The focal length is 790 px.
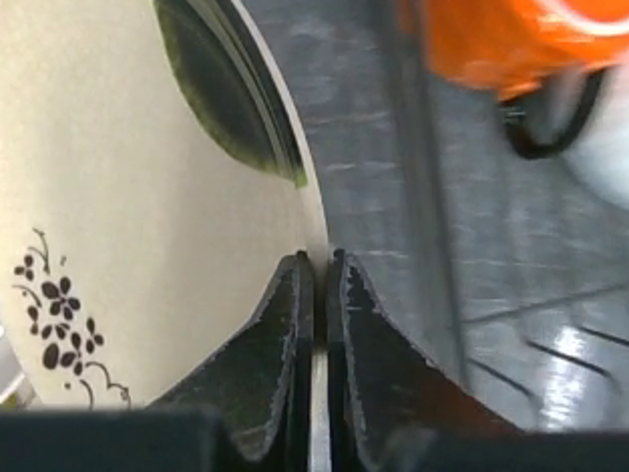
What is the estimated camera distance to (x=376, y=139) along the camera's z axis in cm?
36.8

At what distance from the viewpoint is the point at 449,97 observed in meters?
0.376

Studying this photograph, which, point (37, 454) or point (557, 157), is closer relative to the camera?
point (37, 454)

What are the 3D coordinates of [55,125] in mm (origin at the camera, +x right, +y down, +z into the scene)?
(-65, -28, 197)

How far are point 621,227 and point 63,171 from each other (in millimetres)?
303

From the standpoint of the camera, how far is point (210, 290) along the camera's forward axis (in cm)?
17.8

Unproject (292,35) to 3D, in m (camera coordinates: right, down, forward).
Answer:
(-0.010, -0.092, 0.354)

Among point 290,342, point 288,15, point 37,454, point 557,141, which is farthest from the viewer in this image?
point 288,15

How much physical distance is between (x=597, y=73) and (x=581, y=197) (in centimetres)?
12.4

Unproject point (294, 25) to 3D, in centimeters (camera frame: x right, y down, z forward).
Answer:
(-0.9, -9.6, 35.4)

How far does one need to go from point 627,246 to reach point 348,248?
152 millimetres

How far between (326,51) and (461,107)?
72 millimetres

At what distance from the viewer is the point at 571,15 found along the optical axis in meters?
0.267

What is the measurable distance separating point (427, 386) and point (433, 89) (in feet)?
0.997

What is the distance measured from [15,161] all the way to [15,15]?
0.040 meters

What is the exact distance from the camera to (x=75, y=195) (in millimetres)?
200

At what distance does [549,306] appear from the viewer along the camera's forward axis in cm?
39.7

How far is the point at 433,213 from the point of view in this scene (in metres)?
0.378

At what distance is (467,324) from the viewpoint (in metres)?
0.386

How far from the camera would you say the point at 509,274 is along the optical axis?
390 millimetres

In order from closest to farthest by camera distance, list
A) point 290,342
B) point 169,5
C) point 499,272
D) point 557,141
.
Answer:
point 290,342
point 169,5
point 557,141
point 499,272

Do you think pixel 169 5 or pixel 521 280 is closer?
pixel 169 5

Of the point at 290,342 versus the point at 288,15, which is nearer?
the point at 290,342
